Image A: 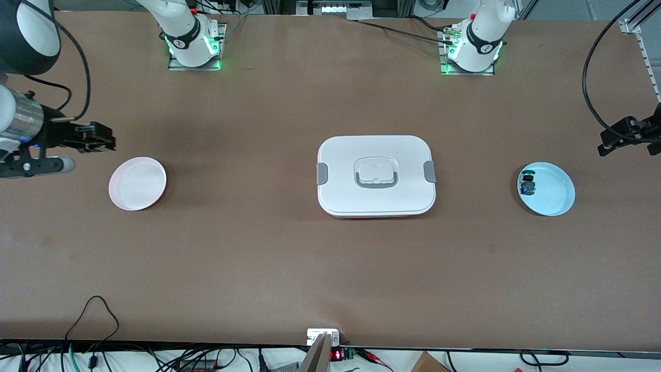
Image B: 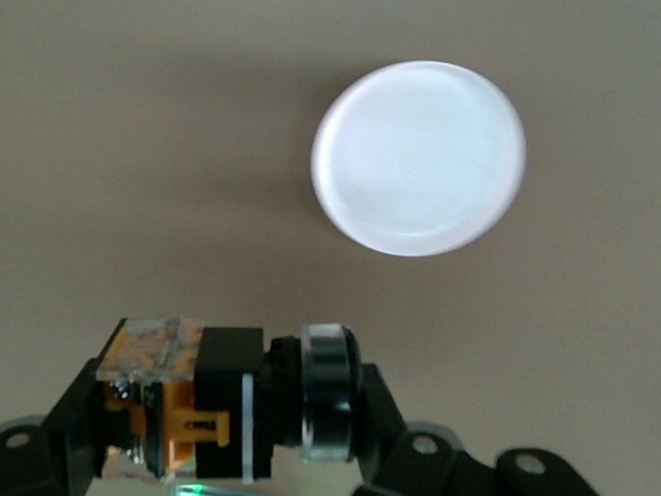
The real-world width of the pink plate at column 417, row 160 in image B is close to 194 millimeters.
